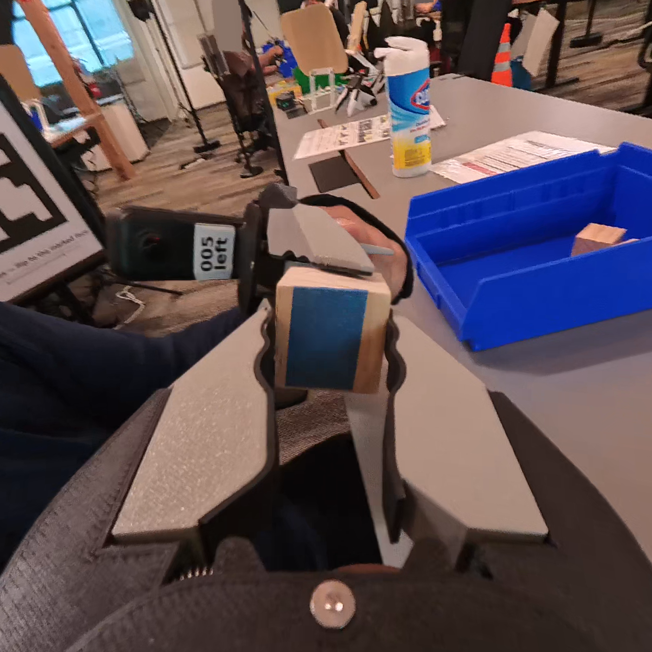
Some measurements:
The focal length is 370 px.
the blue bin seen at <512, 287> z distance from camera (inches) = 13
distance camera to the grey worktop seen at <609, 432> (inches) = 12
the wooden cube seen at <329, 335> depth (from camera) (inches) = 5
straight-line distance the blue bin seen at <512, 287> to the wooden cube seen at <329, 335> (inches) = 11
